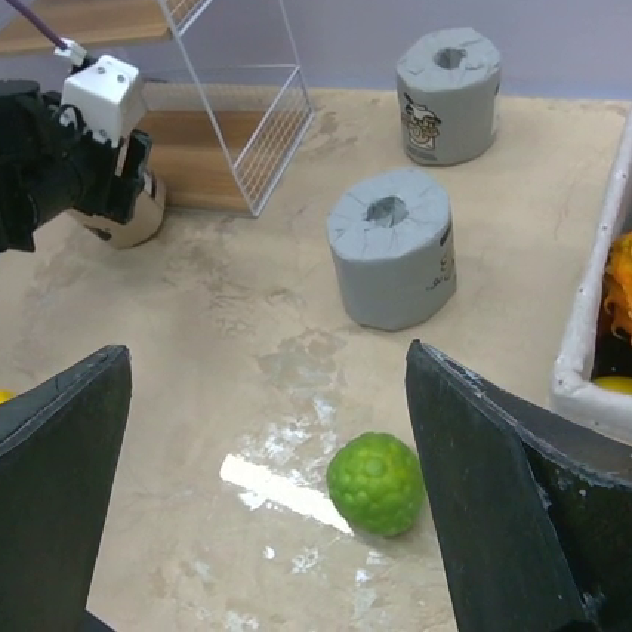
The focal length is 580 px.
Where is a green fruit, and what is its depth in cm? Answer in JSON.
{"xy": [375, 477], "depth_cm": 41.6}
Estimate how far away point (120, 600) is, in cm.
48.8
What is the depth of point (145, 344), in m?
0.652
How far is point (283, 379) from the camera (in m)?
0.569
